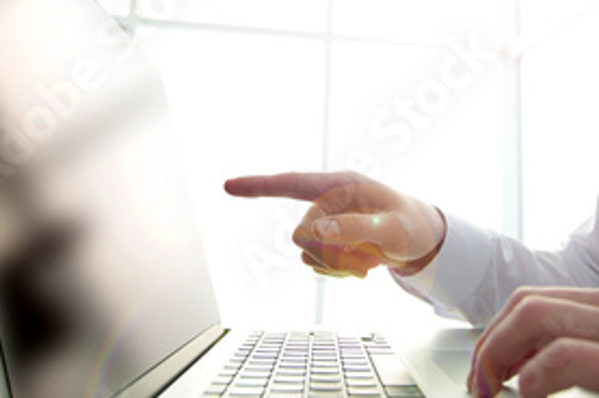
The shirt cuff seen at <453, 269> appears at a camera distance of 56.7 centimetres.
